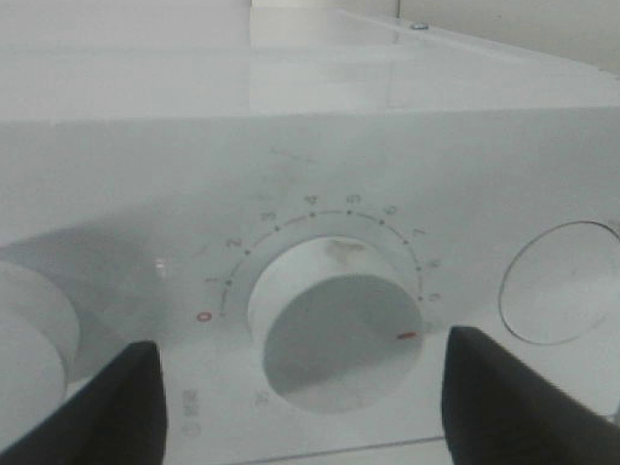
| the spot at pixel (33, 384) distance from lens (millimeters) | 116 |
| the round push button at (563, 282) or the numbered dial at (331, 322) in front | numbered dial |
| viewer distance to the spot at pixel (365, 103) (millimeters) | 132 |
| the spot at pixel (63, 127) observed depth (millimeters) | 112 |
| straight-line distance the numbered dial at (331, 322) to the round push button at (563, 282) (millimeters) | 65 |
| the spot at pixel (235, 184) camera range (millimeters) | 123 |
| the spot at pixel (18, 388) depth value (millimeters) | 116 |
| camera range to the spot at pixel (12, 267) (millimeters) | 116 |
